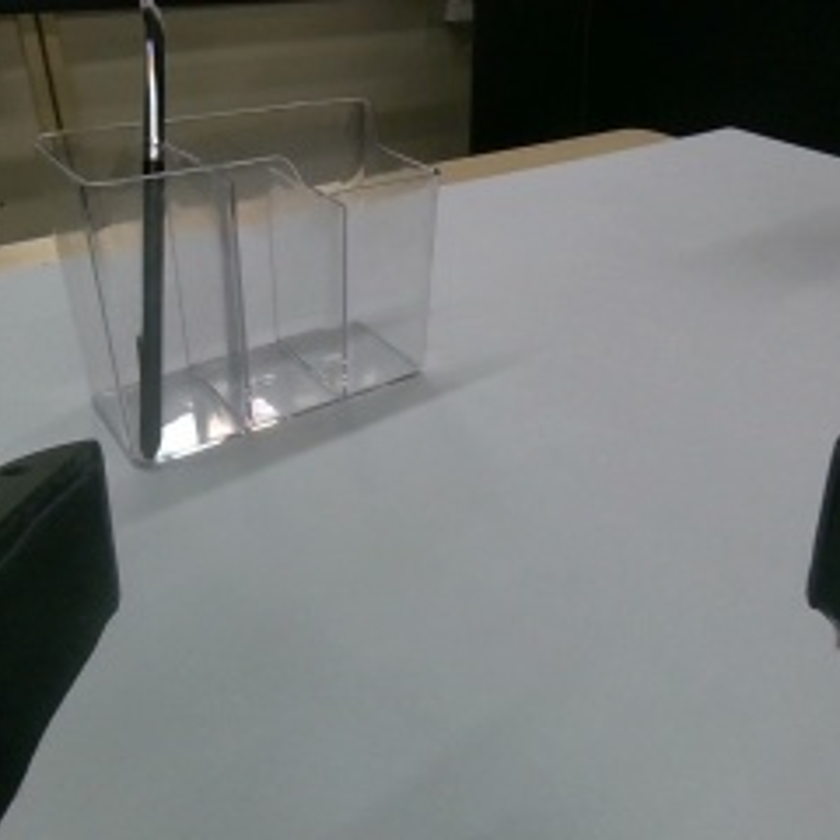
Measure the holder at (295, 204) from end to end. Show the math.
Actual size ≈ 13.1 cm
Edge pixels: (72, 304), (433, 237)
Size in pixels = √((433 − 72)² + (304 − 237)²) = 367 px
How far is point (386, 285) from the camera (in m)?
0.286
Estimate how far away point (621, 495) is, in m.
0.263
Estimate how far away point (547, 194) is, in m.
0.528
